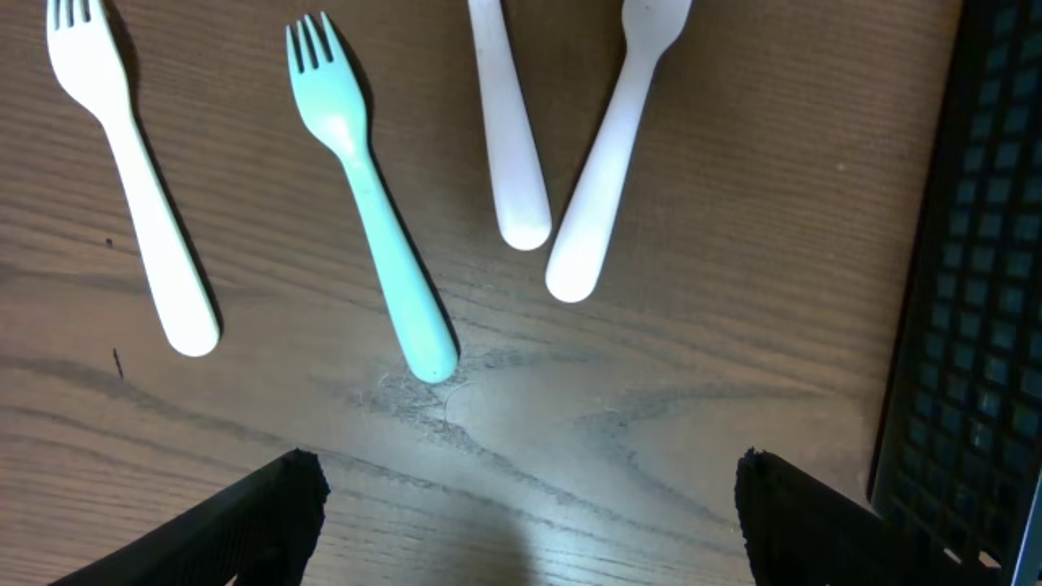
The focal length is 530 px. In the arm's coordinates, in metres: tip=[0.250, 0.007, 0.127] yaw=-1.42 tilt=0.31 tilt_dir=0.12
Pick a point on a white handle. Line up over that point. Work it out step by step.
White handle: pixel (518, 188)
Where the gripper would land: (519, 325)
Gap right in the image ≈ -0.001 m
Gap up in the image ≈ 0.059 m
Image right, in the arm's axes = (cos(yaw), sin(yaw)) = (cos(-1.42), sin(-1.42)) = (0.150, -0.989)
Image up, in the arm's axes = (-sin(yaw), cos(yaw)) = (0.989, 0.150)
Move = gap right × image right + gap up × image up = -0.001 × (0.150, -0.989) + 0.059 × (0.989, 0.150) = (0.058, 0.010) m
Goal = tip + move = (0.250, 0.007) + (0.058, 0.010) = (0.308, 0.017) m
Distance to move = √(0.058² + 0.010²) = 0.059 m
Lined up already (within 0.02 m)? 0.059 ≥ 0.02, so no
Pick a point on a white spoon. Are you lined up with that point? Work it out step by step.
White spoon: pixel (645, 26)
Where the gripper would land: (519, 325)
Gap right in the image ≈ 0.048 m
Gap up in the image ≈ 0.122 m
Image right, in the arm's axes = (cos(yaw), sin(yaw)) = (cos(-1.42), sin(-1.42)) = (0.150, -0.989)
Image up, in the arm's axes = (-sin(yaw), cos(yaw)) = (0.989, 0.150)
Move = gap right × image right + gap up × image up = 0.048 × (0.150, -0.989) + 0.122 × (0.989, 0.150) = (0.128, -0.029) m
Goal = tip + move = (0.250, 0.007) + (0.128, -0.029) = (0.378, -0.022) m
Distance to move = √(0.128² + (-0.029)²) = 0.131 m
Lined up (within 0.02 m)? 0.131 ≥ 0.02, so no
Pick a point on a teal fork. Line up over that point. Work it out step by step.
Teal fork: pixel (328, 95)
Where the gripper would land: (519, 325)
Gap right in the image ≈ -0.077 m
Gap up in the image ≈ 0.095 m
Image right, in the arm's axes = (cos(yaw), sin(yaw)) = (cos(-1.42), sin(-1.42)) = (0.150, -0.989)
Image up, in the arm's axes = (-sin(yaw), cos(yaw)) = (0.989, 0.150)
Move = gap right × image right + gap up × image up = -0.077 × (0.150, -0.989) + 0.095 × (0.989, 0.150) = (0.082, 0.090) m
Goal = tip + move = (0.250, 0.007) + (0.082, 0.090) = (0.332, 0.097) m
Distance to move = √(0.082² + 0.090²) = 0.122 m
Lined up already (within 0.02 m)? 0.122 ≥ 0.02, so no
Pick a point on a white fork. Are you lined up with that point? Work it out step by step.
White fork: pixel (82, 46)
Where the gripper would land: (519, 325)
Gap right in the image ≈ -0.173 m
Gap up in the image ≈ 0.112 m
Image right, in the arm's axes = (cos(yaw), sin(yaw)) = (cos(-1.42), sin(-1.42)) = (0.150, -0.989)
Image up, in the arm's axes = (-sin(yaw), cos(yaw)) = (0.989, 0.150)
Move = gap right × image right + gap up × image up = -0.173 × (0.150, -0.989) + 0.112 × (0.989, 0.150) = (0.085, 0.188) m
Goal = tip + move = (0.250, 0.007) + (0.085, 0.188) = (0.335, 0.195) m
Distance to move = √(0.085² + 0.188²) = 0.206 m
Lined up (within 0.02 m)? 0.206 ≥ 0.02, so no
